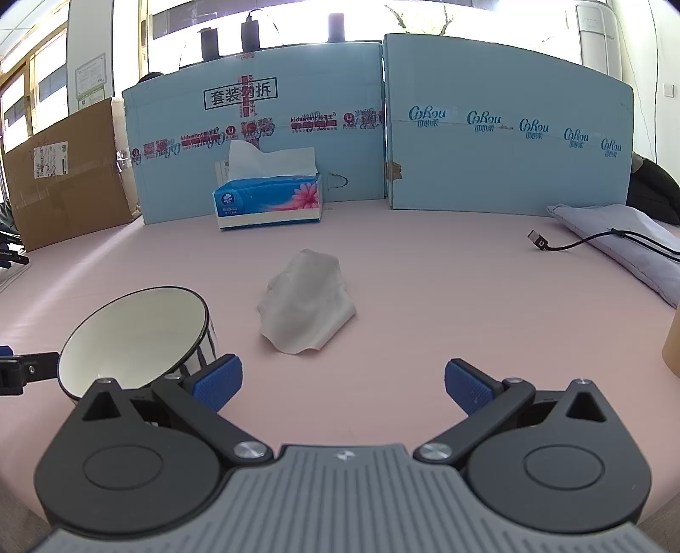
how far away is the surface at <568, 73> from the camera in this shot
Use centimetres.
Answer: Roughly 31.2 centimetres
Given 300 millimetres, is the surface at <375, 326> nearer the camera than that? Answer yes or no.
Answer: Yes
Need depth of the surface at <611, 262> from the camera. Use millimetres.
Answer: Roughly 290 millimetres
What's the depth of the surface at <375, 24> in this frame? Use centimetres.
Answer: Roughly 204.4 centimetres
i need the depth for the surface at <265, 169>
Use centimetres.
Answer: Roughly 44.4 centimetres
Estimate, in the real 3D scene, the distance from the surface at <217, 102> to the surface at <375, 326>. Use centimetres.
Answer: Roughly 43.8 centimetres
